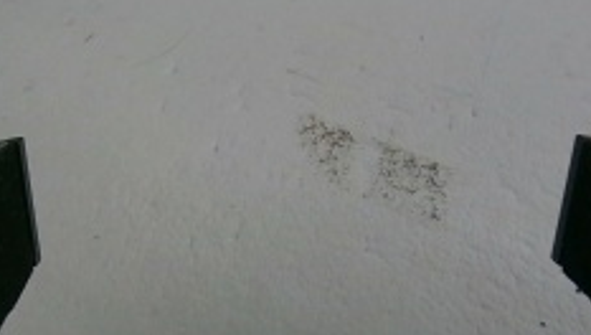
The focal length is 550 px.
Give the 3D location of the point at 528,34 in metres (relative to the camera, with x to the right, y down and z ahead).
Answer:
(0.087, -0.050, 0.214)

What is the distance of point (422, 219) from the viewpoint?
0.549 ft

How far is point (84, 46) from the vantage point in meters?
0.21

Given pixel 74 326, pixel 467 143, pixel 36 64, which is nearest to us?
pixel 74 326

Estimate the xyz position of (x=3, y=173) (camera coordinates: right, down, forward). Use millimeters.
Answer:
(-44, 1, 79)

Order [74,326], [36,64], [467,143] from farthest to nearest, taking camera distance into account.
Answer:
[36,64] > [467,143] > [74,326]

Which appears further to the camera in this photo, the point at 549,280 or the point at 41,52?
the point at 41,52

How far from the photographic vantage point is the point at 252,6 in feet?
0.74

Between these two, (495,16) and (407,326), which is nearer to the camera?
(407,326)

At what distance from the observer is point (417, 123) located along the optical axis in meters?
0.19

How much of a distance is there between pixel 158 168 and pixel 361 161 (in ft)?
0.21

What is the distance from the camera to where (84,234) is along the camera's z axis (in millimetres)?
163

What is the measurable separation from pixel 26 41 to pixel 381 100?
0.14m

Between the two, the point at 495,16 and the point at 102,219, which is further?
the point at 495,16

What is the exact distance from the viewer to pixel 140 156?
0.591ft

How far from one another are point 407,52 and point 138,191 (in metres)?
0.11

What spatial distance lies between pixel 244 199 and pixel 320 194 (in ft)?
0.08

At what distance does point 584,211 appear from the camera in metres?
0.09

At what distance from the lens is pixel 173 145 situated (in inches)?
7.18

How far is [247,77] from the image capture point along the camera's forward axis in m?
0.20

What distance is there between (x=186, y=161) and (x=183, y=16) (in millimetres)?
74

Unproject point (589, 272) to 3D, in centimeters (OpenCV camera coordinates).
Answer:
(4.7, 1.7, 9.5)

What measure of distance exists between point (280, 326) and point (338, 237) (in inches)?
1.23
